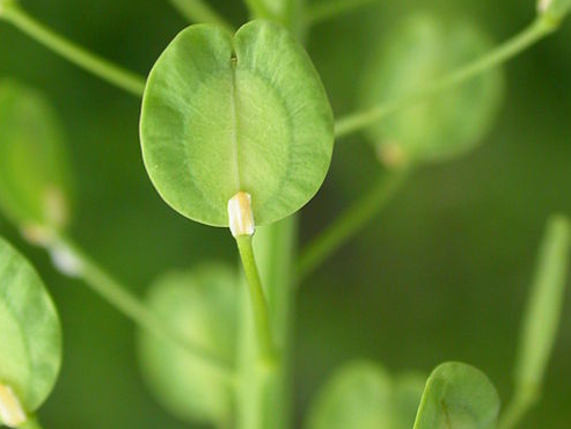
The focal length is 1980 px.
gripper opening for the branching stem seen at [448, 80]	0.001 m.
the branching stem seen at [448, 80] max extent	0.018 m.
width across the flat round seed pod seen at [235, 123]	0.012 m.
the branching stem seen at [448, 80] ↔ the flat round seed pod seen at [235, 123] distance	0.027 m.
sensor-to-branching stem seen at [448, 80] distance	0.145 m.
